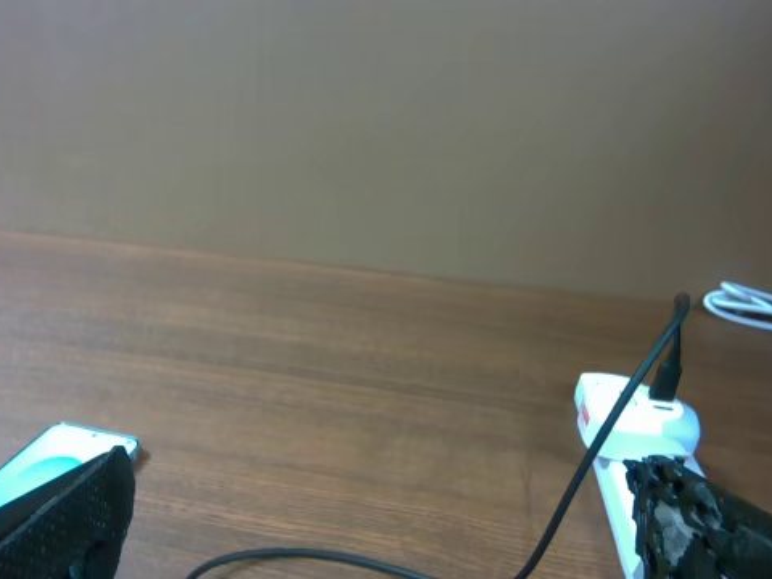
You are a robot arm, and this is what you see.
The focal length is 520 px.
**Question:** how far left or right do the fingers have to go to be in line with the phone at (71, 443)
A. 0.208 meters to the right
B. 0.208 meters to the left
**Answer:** B

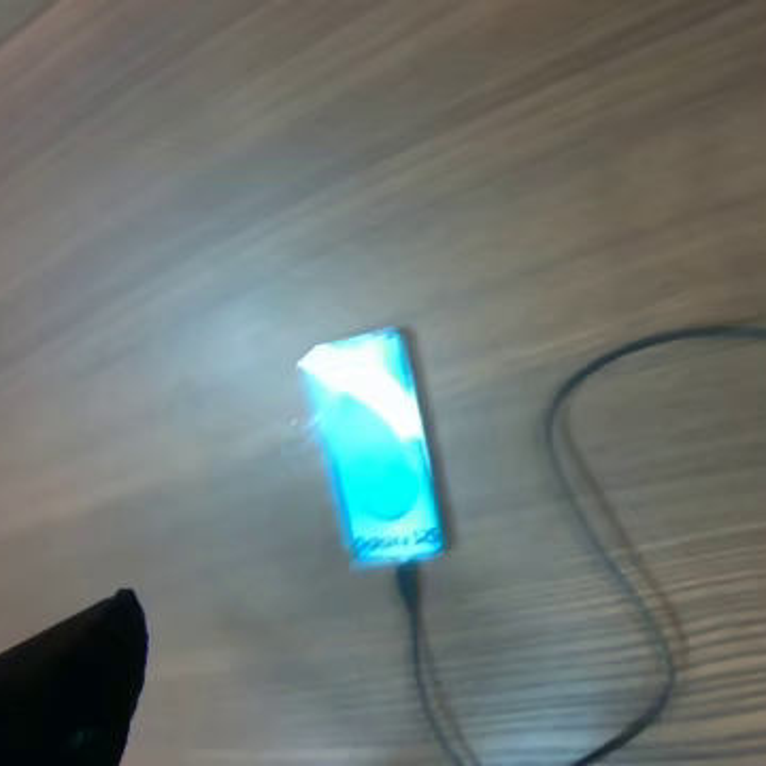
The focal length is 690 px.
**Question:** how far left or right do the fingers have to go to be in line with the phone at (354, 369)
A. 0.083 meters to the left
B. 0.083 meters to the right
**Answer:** A

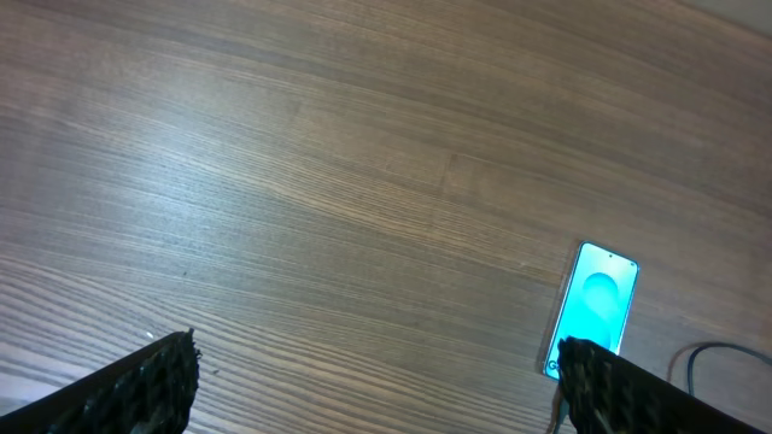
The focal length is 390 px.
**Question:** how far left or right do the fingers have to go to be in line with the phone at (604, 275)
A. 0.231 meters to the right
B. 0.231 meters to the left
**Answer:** A

